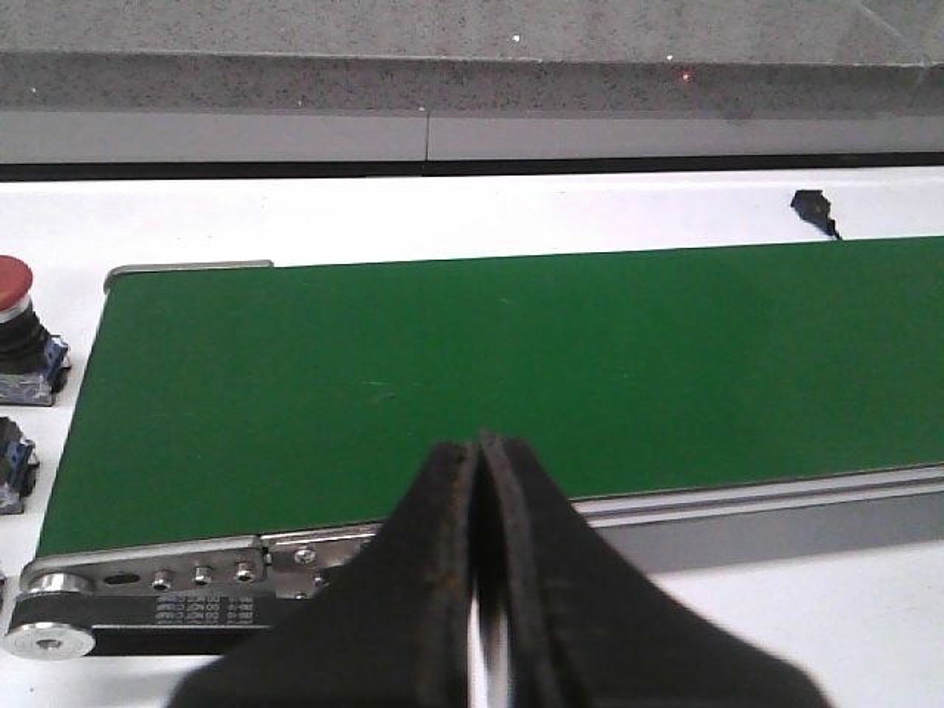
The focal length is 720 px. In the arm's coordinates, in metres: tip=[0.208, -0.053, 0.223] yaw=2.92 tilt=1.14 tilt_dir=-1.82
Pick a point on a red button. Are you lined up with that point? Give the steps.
Red button: pixel (15, 272)
Where the gripper would land, going straight down: below the picture
Offset right in the picture ≈ -0.206 m
Offset up in the picture ≈ 0.204 m
Picture right, in the arm's axes = (cos(yaw), sin(yaw)) = (cos(2.92), sin(2.92)) = (-0.976, 0.220)
Picture up, in the arm's axes = (-sin(yaw), cos(yaw)) = (-0.220, -0.976)
Move = offset right × picture right + offset up × picture up = -0.206 × (-0.976, 0.220) + 0.204 × (-0.220, -0.976) = (0.156, -0.244) m
New position = tip + move = (0.208, -0.053) + (0.156, -0.244) = (0.364, -0.297) m
Distance to move = √(0.156² + (-0.244)²) = 0.290 m
Lined up (within 0.02 m)? 0.290 ≥ 0.02, so no
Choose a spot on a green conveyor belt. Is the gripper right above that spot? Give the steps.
Green conveyor belt: pixel (260, 398)
Where the gripper would land, going straight down: below the picture
Offset right in the picture ≈ -0.080 m
Offset up in the picture ≈ 0.140 m
Picture right, in the arm's axes = (cos(yaw), sin(yaw)) = (cos(2.92), sin(2.92)) = (-0.976, 0.220)
Picture up, in the arm's axes = (-sin(yaw), cos(yaw)) = (-0.220, -0.976)
Move = offset right × picture right + offset up × picture up = -0.080 × (-0.976, 0.220) + 0.140 × (-0.220, -0.976) = (0.047, -0.154) m
New position = tip + move = (0.208, -0.053) + (0.047, -0.154) = (0.255, -0.207) m
Distance to move = √(0.047² + (-0.154)²) = 0.161 m
Lined up (within 0.02 m)? 0.161 ≥ 0.02, so no
